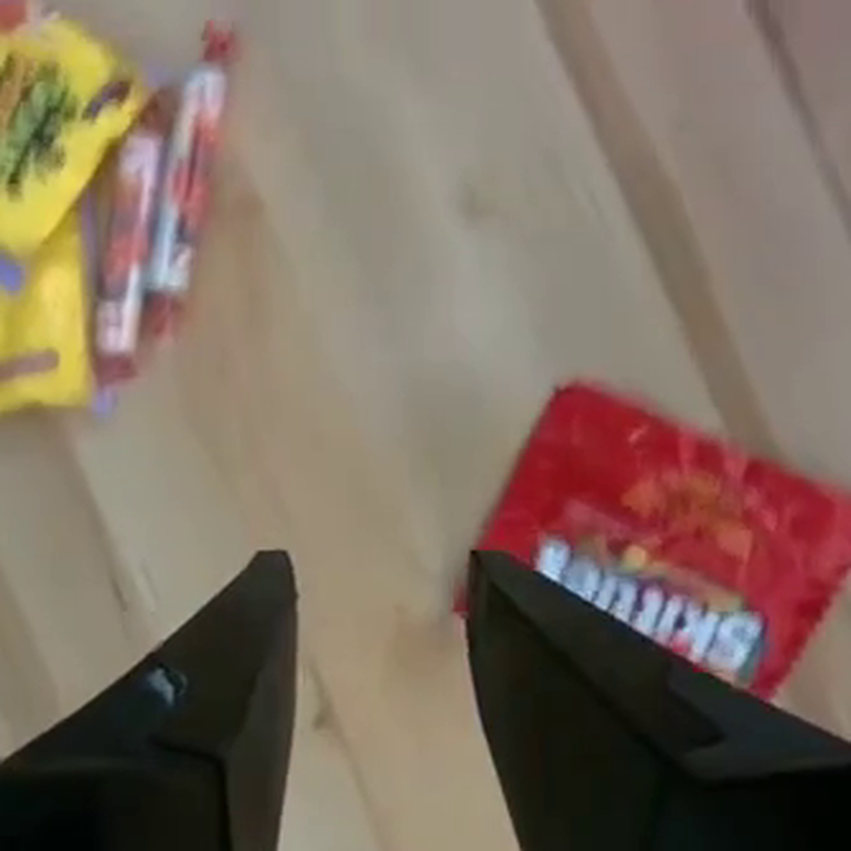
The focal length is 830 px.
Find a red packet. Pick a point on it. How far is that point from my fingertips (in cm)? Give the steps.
Where the fingertips would meet: at (403, 593), depth: about 10.9 cm
Red packet: at (676, 541), depth: about 21.2 cm
Forward = object depth - fingertip depth = 21.2 - 10.9 = 10.3 cm
Right of the fingertips: about 8.0 cm
Down from the fingertips: about 0.4 cm
Straight-line distance = sqrt(forward^2 + right^2 + down^2) = sqrt(10.3^2 + 8.0^2 + 0.4^2) = 13.0 cm
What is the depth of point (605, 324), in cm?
21.6
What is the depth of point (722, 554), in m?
0.209
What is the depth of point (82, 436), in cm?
26.4
